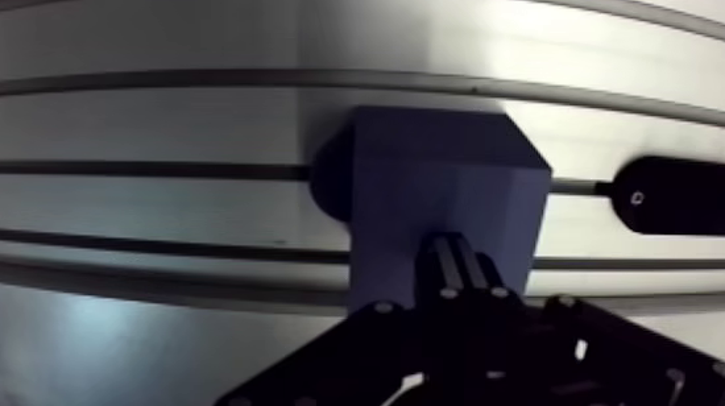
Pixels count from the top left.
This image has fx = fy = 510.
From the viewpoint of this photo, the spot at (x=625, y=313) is 28.7 centimetres away.
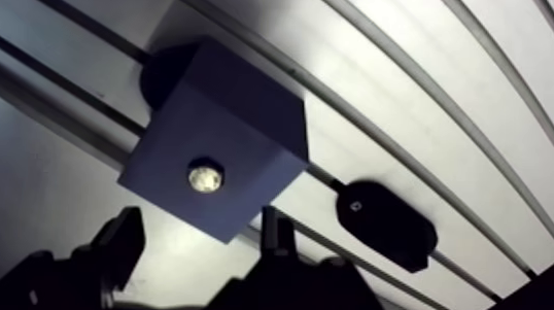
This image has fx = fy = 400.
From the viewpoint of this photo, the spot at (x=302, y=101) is 24.7 centimetres away.
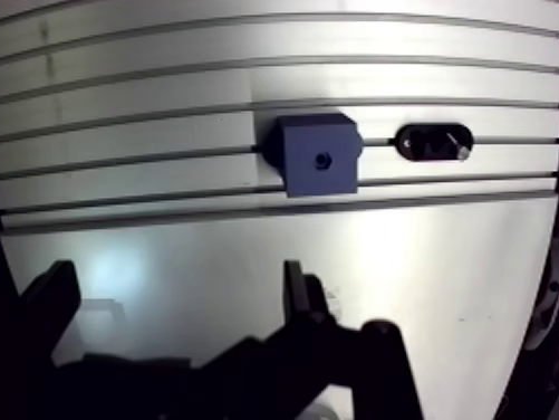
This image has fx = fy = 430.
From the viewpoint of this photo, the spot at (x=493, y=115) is 49.5 centimetres away.
